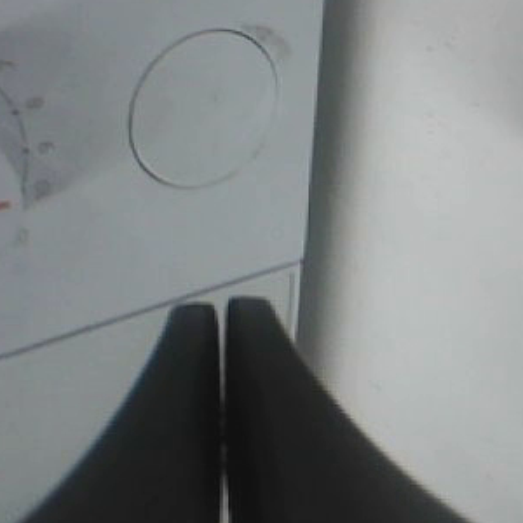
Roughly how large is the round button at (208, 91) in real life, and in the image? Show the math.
Real size: about 3.5 cm
Edges: (173, 185), (233, 29)
Apparent size = sqrt((233 - 173)^2 + (185 - 29)^2) = 167 px
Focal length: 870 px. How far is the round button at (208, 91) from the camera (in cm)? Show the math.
Distance = focal length * real size / apparent size = 870 * 3.5 / 167 = 18.2 cm
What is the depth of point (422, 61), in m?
0.19
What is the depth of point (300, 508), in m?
0.07
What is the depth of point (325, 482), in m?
0.08
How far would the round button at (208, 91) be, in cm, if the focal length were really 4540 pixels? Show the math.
Distance = focal length * real size / apparent size = 4540 * 3.5 / 167 = 95.1 cm
